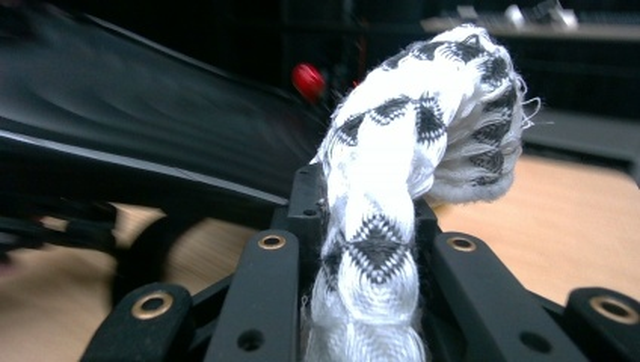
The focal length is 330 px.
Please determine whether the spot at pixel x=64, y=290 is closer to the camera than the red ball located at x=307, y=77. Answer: yes
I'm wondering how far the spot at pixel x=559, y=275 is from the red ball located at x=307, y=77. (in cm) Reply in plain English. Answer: Measured point to point, the red ball located at x=307, y=77 and the spot at pixel x=559, y=275 are 33.1 centimeters apart.
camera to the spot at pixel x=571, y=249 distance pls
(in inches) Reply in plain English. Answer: Along the camera's viewing axis, the spot at pixel x=571, y=249 is 12.9 inches out.
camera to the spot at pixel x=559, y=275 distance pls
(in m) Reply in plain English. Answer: Along the camera's viewing axis, the spot at pixel x=559, y=275 is 0.299 meters out.
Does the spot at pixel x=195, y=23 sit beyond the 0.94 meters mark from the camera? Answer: yes
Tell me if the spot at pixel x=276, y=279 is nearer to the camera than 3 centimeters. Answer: no
